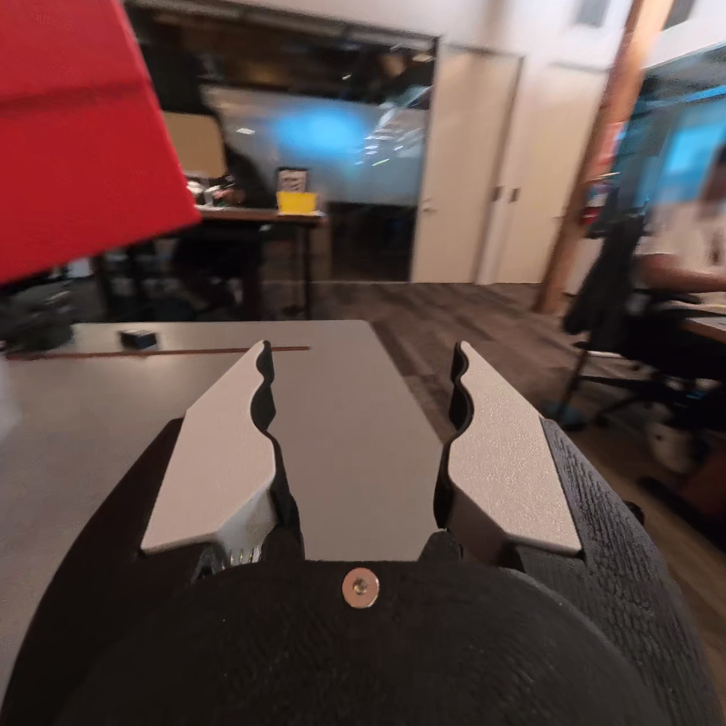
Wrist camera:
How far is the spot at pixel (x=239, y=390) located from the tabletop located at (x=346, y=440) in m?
0.31 m.

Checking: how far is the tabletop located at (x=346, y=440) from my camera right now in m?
0.40 m.

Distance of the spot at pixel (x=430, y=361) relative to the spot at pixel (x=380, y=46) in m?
3.28 m.

